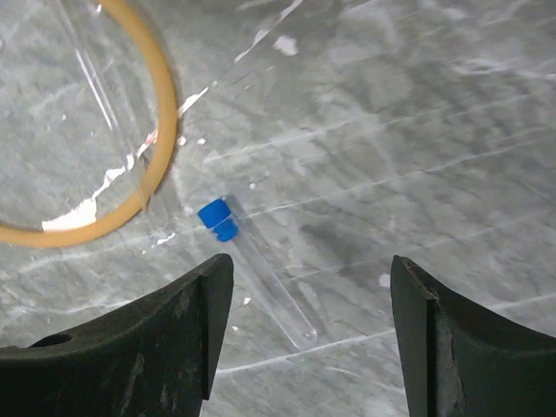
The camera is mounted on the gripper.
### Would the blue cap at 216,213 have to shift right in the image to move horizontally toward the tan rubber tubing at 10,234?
no

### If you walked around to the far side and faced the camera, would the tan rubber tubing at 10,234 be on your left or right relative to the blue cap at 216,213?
right

